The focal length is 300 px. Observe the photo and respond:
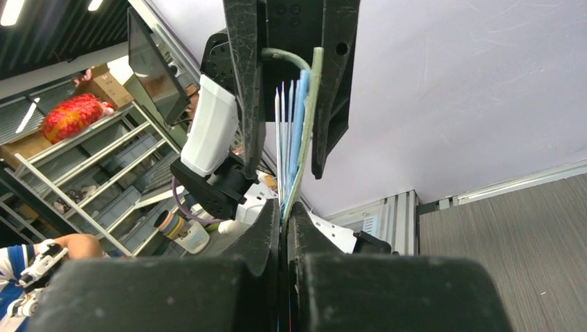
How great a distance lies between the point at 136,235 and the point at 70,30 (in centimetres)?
246.3

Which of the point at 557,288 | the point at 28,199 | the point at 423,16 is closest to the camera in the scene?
the point at 557,288

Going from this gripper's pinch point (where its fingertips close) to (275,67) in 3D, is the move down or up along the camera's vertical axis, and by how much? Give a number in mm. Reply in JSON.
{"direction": "up", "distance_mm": 90}

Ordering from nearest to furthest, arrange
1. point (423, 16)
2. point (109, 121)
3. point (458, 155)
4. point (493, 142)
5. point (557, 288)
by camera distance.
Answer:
1. point (557, 288)
2. point (423, 16)
3. point (493, 142)
4. point (458, 155)
5. point (109, 121)

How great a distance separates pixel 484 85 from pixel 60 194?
377.2cm

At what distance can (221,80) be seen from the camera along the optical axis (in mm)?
339

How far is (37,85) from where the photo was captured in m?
3.515

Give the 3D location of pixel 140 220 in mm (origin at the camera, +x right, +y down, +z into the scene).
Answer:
(-1805, 611, 3594)

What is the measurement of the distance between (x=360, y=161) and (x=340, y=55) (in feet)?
1.941

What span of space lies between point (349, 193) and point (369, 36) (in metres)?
0.409

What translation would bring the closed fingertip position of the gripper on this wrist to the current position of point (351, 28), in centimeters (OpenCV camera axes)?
(4.1, -10.5, 3.3)

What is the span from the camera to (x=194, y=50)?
0.719 metres

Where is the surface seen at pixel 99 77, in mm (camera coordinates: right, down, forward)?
(-2374, -1155, 3696)

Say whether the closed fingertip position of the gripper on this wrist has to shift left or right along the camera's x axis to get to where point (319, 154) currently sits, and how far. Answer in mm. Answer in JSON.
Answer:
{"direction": "right", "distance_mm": 20}

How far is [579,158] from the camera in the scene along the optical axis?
57.8 centimetres

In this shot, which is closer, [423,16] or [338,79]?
[338,79]

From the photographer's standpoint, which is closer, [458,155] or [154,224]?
[458,155]

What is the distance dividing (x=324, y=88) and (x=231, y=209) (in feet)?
1.069

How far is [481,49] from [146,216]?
3.844 m

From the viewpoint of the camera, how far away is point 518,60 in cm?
52.1

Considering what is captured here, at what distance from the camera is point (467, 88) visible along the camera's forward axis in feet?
1.884

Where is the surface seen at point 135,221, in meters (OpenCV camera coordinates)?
(-1.857, 0.626, 3.581)

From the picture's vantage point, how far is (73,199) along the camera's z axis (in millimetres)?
3294

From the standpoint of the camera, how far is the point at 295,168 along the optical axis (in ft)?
0.434

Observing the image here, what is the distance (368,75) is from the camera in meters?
0.622

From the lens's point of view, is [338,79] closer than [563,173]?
Yes

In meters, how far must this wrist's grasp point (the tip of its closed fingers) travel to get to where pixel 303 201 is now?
0.760
